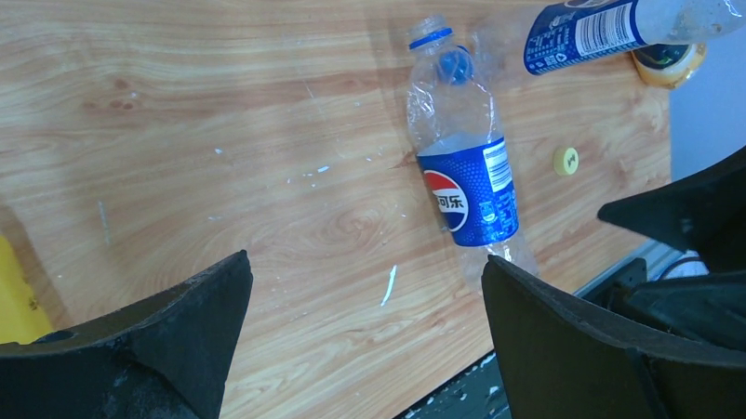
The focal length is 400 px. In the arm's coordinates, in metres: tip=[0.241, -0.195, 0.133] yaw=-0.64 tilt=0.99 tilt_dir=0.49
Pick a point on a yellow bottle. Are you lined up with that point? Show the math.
Yellow bottle: at (7, 319)
Going straight down, the gripper lands at: (257, 236)
Offset right in the picture ≈ -0.114 m
Offset up in the picture ≈ -0.025 m
Picture right, in the arm's axes = (cos(yaw), sin(yaw)) = (cos(-0.64), sin(-0.64)) = (0.802, -0.597)
Picture up, in the arm's axes = (-sin(yaw), cos(yaw)) = (0.597, 0.802)
Move = offset right × picture right + offset up × picture up = -0.114 × (0.802, -0.597) + (-0.025) × (0.597, 0.802) = (-0.106, 0.048) m
Goal = tip + move = (0.241, -0.195) + (-0.106, 0.048) = (0.135, -0.147) m
Distance to move = √((-0.106)² + 0.048²) = 0.116 m
Lined up (within 0.02 m)? 0.116 ≥ 0.02, so no
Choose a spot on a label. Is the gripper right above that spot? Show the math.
Label: at (468, 175)
Going straight down, the gripper lands at: (257, 236)
Offset right in the picture ≈ 0.138 m
Offset up in the picture ≈ 0.043 m
Picture right, in the arm's axes = (cos(yaw), sin(yaw)) = (cos(-0.64), sin(-0.64)) = (0.802, -0.597)
Picture up, in the arm's axes = (-sin(yaw), cos(yaw)) = (0.597, 0.802)
Move = offset right × picture right + offset up × picture up = 0.138 × (0.802, -0.597) + 0.043 × (0.597, 0.802) = (0.136, -0.048) m
Goal = tip + move = (0.241, -0.195) + (0.136, -0.048) = (0.377, -0.243) m
Distance to move = √(0.136² + (-0.048)²) = 0.144 m
Lined up (within 0.02 m)? 0.144 ≥ 0.02, so no
